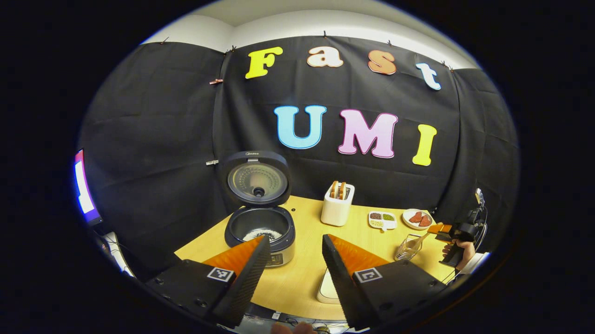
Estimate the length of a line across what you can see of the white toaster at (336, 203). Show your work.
True size ≈ 12.3 cm
Opposite edges: (323, 200), (350, 207)
Size in the image = √((350 - 323)² + (207 - 200)²) = 28 px
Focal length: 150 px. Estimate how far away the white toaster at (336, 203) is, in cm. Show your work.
Depth = focal length × true size / size in the image = 150 × 12.3 / 28 = 65.9 cm
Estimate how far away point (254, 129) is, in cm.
96.4
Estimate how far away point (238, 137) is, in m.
1.011
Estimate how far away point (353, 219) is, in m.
0.712
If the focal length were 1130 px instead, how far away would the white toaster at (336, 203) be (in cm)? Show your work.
Depth = focal length × true size / size in the image = 1130 × 12.3 / 28 = 496.4 cm
